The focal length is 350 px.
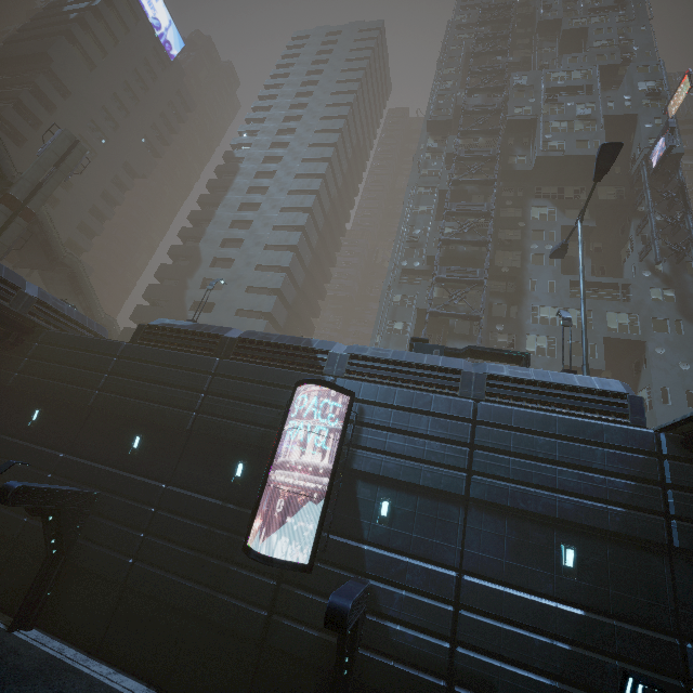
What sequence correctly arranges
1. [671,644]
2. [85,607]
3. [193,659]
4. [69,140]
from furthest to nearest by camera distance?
[69,140] > [85,607] > [193,659] > [671,644]

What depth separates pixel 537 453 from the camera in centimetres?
1248

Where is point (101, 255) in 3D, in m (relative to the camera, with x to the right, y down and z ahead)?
(-48.84, -18.22, 69.00)

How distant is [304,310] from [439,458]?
109 feet

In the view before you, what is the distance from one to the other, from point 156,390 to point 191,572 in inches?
324

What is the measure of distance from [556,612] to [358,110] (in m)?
62.7

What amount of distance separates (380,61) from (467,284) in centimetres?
5420

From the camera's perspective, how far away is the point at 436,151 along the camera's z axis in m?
42.0

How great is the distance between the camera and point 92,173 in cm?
4700

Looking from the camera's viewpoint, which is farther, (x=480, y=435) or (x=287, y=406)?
(x=287, y=406)

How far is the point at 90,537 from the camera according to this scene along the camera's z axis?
46.9 feet

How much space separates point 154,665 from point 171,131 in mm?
71224

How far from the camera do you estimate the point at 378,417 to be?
46.6 ft

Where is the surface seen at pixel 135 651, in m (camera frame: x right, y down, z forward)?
(-7.50, 10.85, 12.34)

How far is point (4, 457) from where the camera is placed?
1717 centimetres

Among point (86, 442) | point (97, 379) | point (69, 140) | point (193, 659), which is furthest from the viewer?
point (69, 140)

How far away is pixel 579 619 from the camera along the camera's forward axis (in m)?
10.3

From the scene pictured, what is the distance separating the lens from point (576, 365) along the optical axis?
27484 mm

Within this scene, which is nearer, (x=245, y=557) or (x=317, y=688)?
(x=317, y=688)

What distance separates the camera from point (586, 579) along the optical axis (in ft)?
35.5

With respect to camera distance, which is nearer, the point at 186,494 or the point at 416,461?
the point at 416,461

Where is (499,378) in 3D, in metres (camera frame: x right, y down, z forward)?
(6.34, 1.32, 14.33)

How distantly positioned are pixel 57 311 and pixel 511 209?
39617 millimetres
